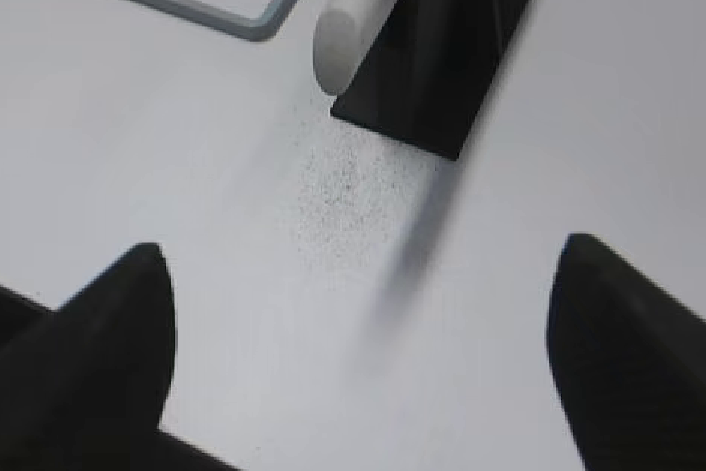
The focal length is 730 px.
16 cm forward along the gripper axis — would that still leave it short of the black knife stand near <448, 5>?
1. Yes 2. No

1

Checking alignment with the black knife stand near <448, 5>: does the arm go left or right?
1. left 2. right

2

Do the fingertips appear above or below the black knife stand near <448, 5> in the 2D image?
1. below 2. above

1

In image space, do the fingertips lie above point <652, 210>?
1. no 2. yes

1

